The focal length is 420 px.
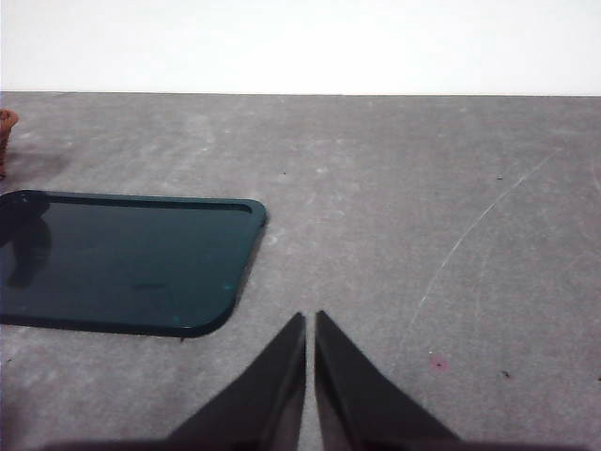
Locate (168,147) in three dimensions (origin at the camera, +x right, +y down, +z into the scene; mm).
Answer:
(-172, -94, 524)

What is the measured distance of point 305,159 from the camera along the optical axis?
0.489 meters

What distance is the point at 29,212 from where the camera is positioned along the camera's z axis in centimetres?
39.7

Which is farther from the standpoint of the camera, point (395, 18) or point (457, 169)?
point (395, 18)

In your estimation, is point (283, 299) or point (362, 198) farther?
point (362, 198)

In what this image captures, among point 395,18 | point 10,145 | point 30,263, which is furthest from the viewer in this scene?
point 395,18

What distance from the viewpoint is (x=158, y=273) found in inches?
12.50

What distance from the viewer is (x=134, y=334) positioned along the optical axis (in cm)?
27.4

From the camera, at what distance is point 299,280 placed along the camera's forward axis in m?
0.314

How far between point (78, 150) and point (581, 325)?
0.542 m

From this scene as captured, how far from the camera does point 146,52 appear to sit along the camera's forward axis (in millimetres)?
681

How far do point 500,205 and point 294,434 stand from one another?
1.159 ft

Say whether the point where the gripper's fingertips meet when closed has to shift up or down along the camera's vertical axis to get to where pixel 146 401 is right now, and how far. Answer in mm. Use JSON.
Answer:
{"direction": "down", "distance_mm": 68}

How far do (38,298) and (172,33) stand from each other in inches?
19.80

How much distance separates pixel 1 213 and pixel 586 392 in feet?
1.572

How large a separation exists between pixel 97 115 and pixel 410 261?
0.532 m

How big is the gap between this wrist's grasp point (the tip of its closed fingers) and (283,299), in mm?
177

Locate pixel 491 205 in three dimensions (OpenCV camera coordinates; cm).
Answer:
(17.1, -1.8, 39.5)

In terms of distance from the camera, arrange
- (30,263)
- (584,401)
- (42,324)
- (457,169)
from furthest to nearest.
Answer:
(457,169), (30,263), (42,324), (584,401)

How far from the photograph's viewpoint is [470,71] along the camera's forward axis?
2.116ft

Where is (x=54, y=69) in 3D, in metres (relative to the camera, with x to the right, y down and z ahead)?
(-0.425, -0.261, 0.713)

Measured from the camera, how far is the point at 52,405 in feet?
0.762

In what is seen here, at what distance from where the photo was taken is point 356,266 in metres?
0.326

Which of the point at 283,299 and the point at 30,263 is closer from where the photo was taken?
the point at 283,299

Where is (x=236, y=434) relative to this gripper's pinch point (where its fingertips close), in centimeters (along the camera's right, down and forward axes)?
(-1.2, 0.4, -5.6)

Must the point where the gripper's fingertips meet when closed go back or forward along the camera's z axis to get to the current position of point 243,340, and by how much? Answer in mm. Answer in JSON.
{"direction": "forward", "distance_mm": 144}
